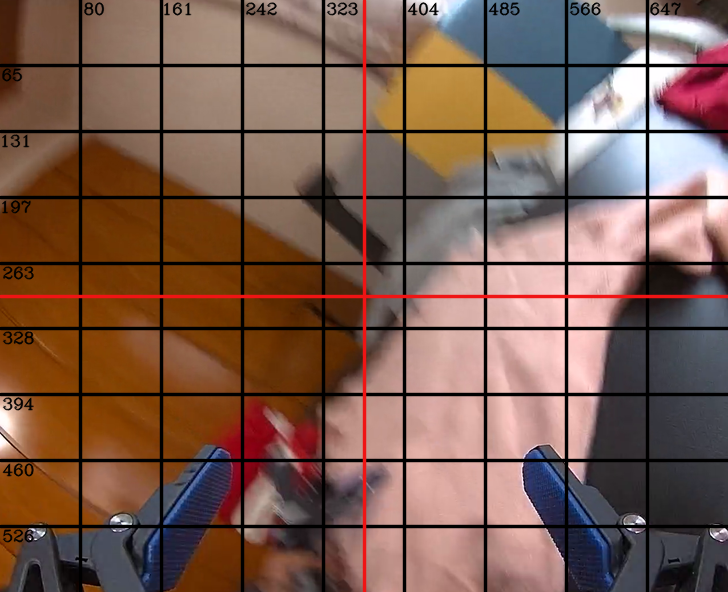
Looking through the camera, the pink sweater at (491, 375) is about 33.2 centimetres away.
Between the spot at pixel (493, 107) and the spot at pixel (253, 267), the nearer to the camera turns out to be the spot at pixel (493, 107).
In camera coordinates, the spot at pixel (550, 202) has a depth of 45.0 centimetres.
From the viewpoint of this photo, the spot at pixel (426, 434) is 36.9 centimetres away.
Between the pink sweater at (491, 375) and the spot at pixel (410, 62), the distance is 100.4 centimetres.
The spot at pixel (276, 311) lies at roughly 157.3 centimetres from the camera.
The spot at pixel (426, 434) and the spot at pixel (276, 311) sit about 129.7 centimetres from each other.
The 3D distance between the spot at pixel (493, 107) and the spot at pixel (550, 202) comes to 59.4 centimetres.
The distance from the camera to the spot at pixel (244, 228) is 174.9 centimetres.
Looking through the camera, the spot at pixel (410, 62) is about 91.5 centimetres away.
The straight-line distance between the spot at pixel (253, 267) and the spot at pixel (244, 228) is 25.7 centimetres.
